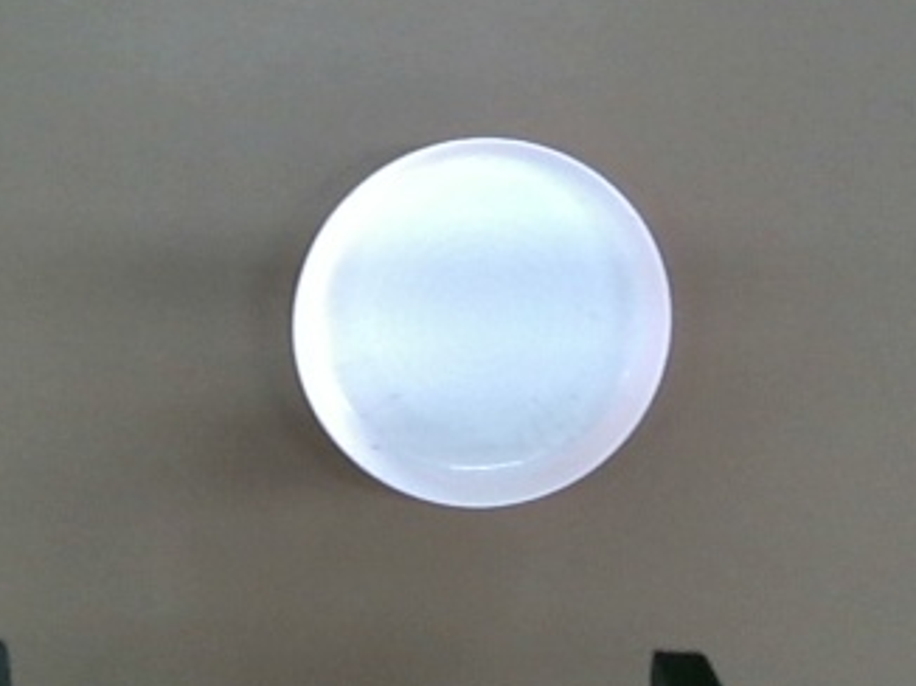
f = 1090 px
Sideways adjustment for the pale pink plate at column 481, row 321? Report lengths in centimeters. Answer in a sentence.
I'd say 5.0 cm right.
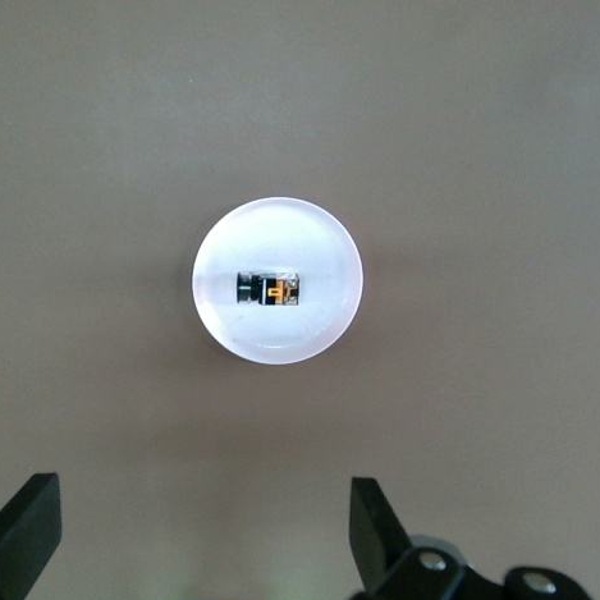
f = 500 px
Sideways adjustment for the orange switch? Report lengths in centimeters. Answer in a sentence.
I'd say 4.3 cm right.
